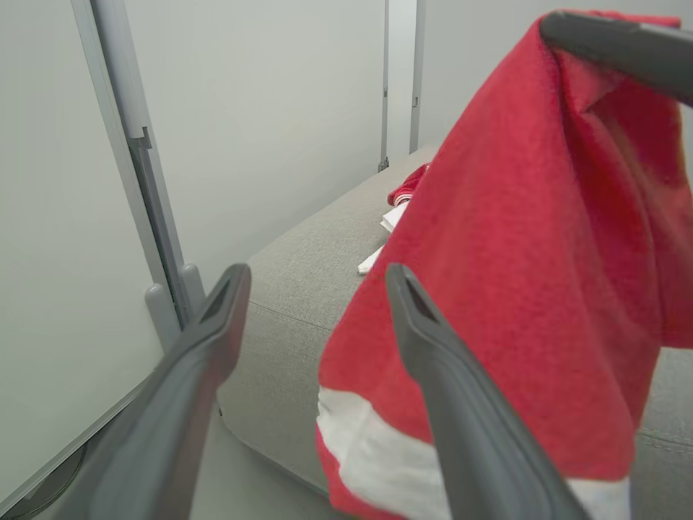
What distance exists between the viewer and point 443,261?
146 mm

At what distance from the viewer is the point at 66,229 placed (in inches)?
18.33

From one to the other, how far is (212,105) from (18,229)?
38.3 centimetres

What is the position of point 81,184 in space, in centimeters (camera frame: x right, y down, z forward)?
(-37.4, -10.7, 47.1)

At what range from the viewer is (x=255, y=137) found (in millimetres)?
775

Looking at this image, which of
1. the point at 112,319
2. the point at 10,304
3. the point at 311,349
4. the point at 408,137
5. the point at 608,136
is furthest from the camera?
the point at 408,137

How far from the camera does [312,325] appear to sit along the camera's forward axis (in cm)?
36.7

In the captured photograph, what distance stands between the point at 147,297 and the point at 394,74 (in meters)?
1.127

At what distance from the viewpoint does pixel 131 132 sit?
1.736ft

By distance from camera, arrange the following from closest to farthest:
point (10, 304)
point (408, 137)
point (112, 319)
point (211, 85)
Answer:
point (10, 304)
point (112, 319)
point (211, 85)
point (408, 137)

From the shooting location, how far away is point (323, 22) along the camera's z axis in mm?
904

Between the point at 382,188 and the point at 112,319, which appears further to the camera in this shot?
the point at 382,188

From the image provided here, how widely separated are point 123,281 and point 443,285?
0.584m

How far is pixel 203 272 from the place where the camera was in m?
0.722

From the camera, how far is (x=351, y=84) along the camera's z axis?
111.1cm

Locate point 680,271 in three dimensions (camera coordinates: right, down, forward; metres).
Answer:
(0.141, 0.005, 0.150)

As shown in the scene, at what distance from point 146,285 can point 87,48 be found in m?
0.372

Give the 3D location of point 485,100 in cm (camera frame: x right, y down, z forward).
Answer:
(5.5, -6.3, 13.9)

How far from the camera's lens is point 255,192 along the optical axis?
0.814 meters

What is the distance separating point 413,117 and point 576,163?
1264 millimetres

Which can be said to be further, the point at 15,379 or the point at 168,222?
the point at 168,222

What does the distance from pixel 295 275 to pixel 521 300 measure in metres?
0.314

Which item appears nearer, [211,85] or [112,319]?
[112,319]
